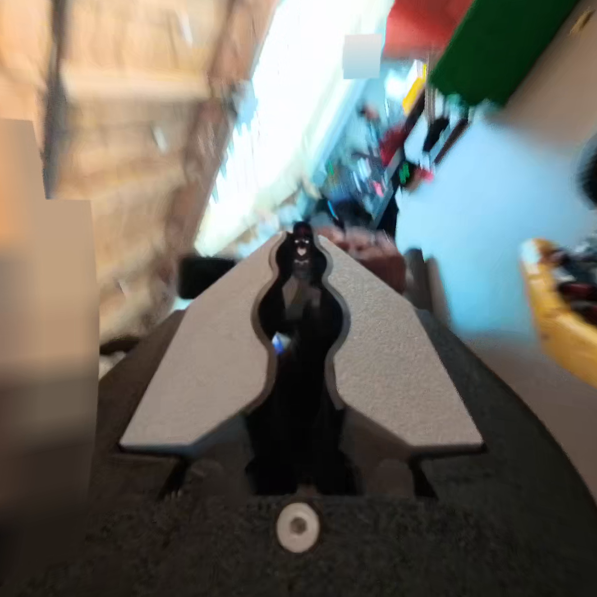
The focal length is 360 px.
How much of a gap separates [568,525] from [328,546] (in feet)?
0.12

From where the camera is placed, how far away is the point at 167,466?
63 mm

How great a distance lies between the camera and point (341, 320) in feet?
0.31

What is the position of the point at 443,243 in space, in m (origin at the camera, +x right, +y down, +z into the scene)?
(0.163, -0.064, 0.401)

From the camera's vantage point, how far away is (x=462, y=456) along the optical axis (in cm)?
6.4

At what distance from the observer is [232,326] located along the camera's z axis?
91 mm

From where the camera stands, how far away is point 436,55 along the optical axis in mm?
873

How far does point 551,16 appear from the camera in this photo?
404mm

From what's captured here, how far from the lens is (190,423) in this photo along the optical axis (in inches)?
2.73

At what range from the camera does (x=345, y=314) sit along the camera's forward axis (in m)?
0.09

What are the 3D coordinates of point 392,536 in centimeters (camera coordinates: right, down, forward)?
(1.3, 3.1, 5.1)

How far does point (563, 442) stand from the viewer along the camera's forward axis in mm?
136

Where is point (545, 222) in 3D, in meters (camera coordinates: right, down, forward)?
(0.155, -0.049, 0.223)
